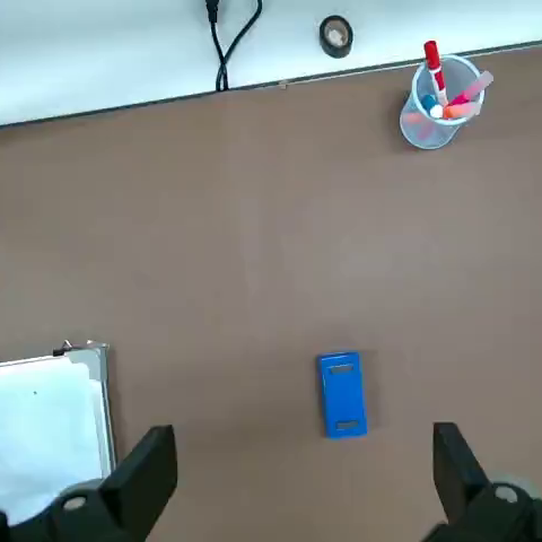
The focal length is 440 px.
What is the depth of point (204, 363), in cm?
60.2
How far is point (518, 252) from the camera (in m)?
0.617
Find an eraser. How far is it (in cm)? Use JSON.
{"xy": [341, 393], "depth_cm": 56.8}
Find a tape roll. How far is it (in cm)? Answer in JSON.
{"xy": [337, 34], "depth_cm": 63.4}
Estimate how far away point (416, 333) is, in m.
0.607
